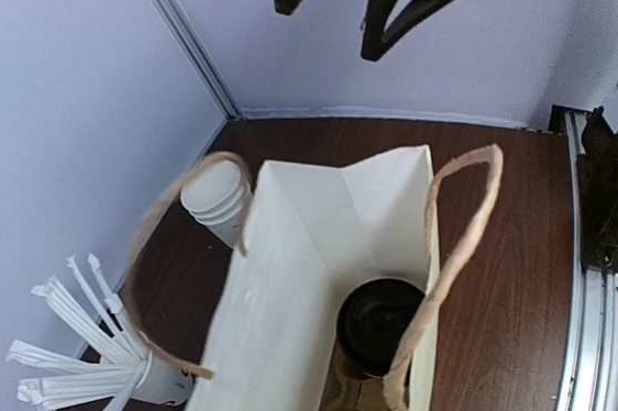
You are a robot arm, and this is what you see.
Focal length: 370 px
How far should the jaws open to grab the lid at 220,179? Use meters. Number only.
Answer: 0.084
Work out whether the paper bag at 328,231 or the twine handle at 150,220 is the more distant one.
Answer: twine handle
